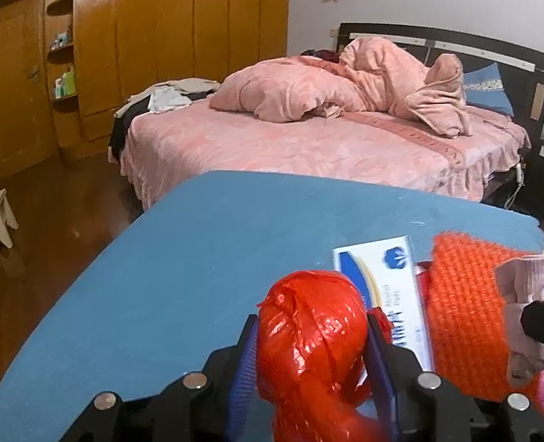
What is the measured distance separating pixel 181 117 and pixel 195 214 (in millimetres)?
919

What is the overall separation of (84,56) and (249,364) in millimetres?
3041

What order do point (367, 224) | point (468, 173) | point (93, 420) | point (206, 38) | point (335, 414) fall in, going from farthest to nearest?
point (206, 38)
point (468, 173)
point (367, 224)
point (335, 414)
point (93, 420)

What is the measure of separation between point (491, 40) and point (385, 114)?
1.373 m

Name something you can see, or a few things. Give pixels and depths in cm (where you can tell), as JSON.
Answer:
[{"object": "wooden stool", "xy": [0, 219]}, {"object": "bed", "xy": [325, 151], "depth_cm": 75.2}, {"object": "crumpled red plastic bag", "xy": [320, 372], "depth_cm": 9.3}, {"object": "blue table", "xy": [190, 261], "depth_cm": 32.2}, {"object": "wooden wardrobe", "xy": [135, 31], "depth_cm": 226.5}]

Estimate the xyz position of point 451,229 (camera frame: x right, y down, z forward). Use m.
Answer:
(0.235, 0.007, 0.358)

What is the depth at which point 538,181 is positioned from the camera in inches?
51.70

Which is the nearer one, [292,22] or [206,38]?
[206,38]

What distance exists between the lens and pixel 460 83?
3.055 feet

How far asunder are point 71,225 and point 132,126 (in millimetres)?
714

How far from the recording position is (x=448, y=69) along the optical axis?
91.8cm

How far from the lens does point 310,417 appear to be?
0.278ft

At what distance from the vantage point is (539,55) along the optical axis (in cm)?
123.5

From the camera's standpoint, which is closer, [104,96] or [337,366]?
[337,366]

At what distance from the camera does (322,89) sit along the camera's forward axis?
38.94 inches

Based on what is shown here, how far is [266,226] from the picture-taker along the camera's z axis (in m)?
0.377

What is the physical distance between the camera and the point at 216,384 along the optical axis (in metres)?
0.074

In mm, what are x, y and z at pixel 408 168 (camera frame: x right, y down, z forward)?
(335, -137, 712)
